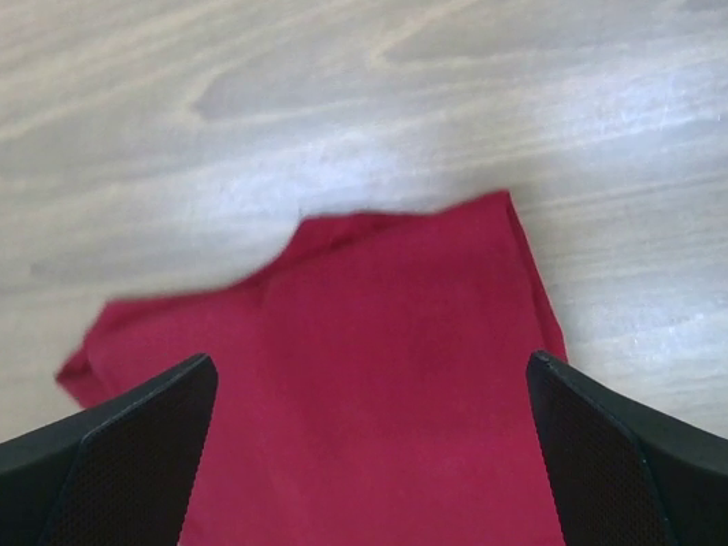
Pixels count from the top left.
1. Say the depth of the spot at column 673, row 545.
Around 0.069 m
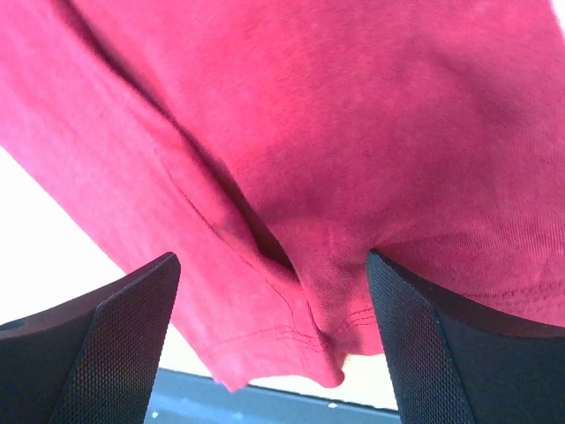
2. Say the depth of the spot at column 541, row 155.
Around 0.104 m
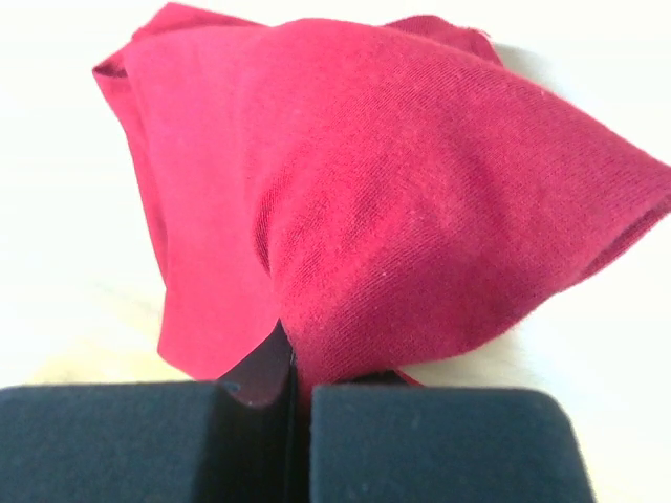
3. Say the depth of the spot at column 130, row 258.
Around 0.307 m
